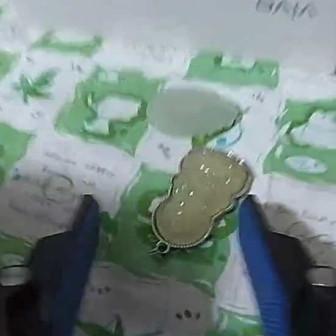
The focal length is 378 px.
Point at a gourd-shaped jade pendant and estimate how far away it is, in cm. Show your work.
Pixel: (202, 201)
Opposite edges: (169, 187), (220, 220)
Size in pixels = sqrt((220 - 169)^2 + (220 - 187)^2) = 61 px
Actual size ≈ 2.3 cm
Distance from the camera = focal length * actual size / size in pixels = 378 * 2.3 / 61 = 14.3 cm
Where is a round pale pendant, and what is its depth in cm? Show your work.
Pixel: (193, 113)
Opposite edges: (148, 108), (238, 118)
Size in pixels = sqrt((238 - 148)^2 + (118 - 108)^2) = 91 px
Actual size ≈ 4.0 cm
Distance from the camera = focal length * actual size / size in pixels = 378 * 4.0 / 91 = 16.6 cm
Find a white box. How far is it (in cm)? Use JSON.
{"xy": [188, 12], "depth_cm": 17.2}
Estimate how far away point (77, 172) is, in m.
0.148
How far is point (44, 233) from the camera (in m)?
0.130
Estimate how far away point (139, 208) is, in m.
0.135
